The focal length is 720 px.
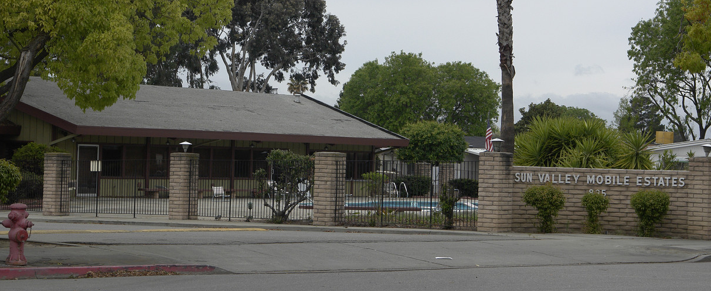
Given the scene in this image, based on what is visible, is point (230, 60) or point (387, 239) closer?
point (387, 239)

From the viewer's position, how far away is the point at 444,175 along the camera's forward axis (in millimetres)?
22939

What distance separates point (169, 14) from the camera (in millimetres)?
17644

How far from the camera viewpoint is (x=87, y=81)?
14680 millimetres

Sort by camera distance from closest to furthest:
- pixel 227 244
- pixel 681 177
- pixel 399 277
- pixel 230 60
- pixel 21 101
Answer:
pixel 399 277
pixel 227 244
pixel 681 177
pixel 21 101
pixel 230 60

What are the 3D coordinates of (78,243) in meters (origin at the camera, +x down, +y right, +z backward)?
(1.84, -5.17, -13.46)

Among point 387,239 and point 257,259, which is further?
point 387,239

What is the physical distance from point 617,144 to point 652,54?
26179 mm

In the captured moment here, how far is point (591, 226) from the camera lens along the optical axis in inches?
679

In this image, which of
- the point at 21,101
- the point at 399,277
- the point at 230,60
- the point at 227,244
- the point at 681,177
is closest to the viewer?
the point at 399,277

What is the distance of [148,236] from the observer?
50.9 feet

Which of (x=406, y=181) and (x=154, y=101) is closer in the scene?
(x=406, y=181)

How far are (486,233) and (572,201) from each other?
7.66 feet

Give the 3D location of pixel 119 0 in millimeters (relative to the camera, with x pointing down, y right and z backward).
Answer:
(-2682, -4347, -13245)

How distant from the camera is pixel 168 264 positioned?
10.8 meters

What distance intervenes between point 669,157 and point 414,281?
1869cm

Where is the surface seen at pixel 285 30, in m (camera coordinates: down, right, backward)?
(-8.26, -5.03, -51.37)

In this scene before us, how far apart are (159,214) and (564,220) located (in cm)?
1175

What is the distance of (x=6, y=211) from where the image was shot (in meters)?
22.2

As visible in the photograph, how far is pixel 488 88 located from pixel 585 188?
46.0 meters

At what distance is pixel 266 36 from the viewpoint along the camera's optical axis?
166 feet

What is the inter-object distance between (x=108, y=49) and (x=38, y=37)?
1.24 metres

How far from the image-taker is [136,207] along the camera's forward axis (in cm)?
2387
